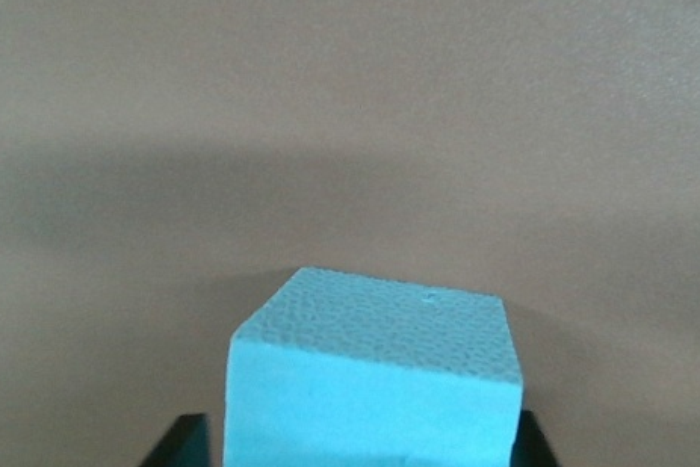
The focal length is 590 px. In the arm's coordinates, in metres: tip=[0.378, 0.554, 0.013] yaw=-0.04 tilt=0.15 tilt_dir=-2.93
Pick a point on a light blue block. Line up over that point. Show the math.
Light blue block: pixel (372, 422)
Going straight down, the gripper lands at: (358, 426)
Gap right in the image ≈ 0.012 m
Gap up in the image ≈ 0.026 m
Image right, in the arm's axes = (cos(yaw), sin(yaw)) = (cos(-0.04), sin(-0.04)) = (0.999, -0.040)
Image up, in the arm's axes = (-sin(yaw), cos(yaw)) = (0.040, 0.999)
Move = gap right × image right + gap up × image up = 0.012 × (0.999, -0.040) + 0.026 × (0.040, 0.999) = (0.013, 0.025) m
Goal = tip + move = (0.378, 0.554) + (0.013, 0.025) = (0.391, 0.579) m
Length of the move = √(0.013² + 0.025²) = 0.028 m
Already lined up (within 0.02 m)? 0.028 ≥ 0.02, so no
